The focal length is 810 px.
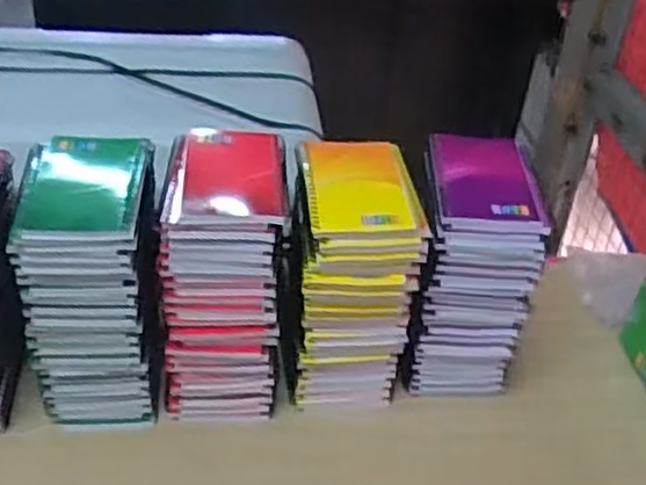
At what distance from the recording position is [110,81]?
1010mm

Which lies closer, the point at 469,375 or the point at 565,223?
the point at 469,375

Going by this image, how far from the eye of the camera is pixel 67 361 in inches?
27.42

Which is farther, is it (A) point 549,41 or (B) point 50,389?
(A) point 549,41

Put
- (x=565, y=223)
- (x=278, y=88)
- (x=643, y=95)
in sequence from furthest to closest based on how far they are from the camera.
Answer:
(x=565, y=223), (x=643, y=95), (x=278, y=88)

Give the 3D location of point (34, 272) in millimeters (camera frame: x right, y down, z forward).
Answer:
(-223, 23, 623)

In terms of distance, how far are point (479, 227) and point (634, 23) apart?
1502 millimetres

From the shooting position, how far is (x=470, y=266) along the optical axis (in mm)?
693

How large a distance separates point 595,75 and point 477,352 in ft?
5.279

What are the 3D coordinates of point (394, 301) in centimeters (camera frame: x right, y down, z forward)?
(6.1, 5.0, 68.7)

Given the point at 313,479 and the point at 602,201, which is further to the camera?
the point at 602,201

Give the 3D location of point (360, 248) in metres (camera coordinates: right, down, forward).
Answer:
(0.030, 0.005, 0.647)

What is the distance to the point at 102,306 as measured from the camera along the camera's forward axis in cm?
65.6

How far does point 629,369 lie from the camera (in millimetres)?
861

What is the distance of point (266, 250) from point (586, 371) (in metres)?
0.410

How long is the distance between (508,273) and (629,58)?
149.7 centimetres

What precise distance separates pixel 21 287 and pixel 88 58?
0.513 metres

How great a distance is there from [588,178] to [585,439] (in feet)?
5.223

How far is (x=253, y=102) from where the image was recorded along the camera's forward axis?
1.008 metres

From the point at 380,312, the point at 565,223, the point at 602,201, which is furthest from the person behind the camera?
the point at 565,223

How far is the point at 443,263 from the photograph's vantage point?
69.0 cm

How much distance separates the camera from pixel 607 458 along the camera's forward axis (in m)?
0.769

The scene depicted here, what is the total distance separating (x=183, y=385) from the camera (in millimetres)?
730
